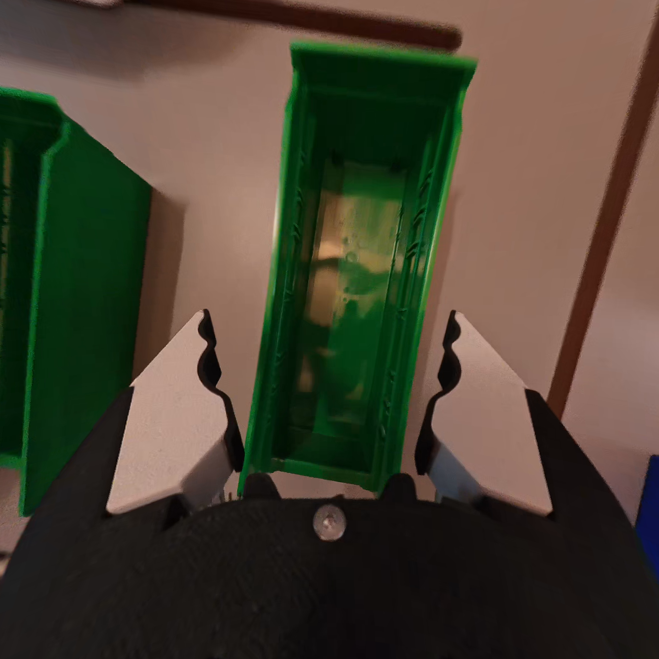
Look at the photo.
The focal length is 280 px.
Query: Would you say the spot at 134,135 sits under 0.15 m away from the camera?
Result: no
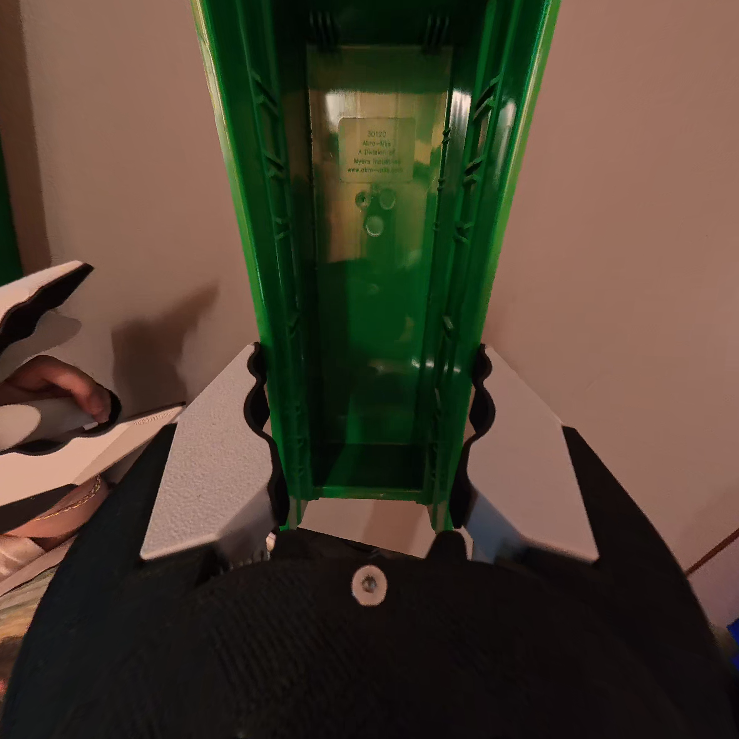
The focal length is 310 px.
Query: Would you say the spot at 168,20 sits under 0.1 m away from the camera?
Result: no
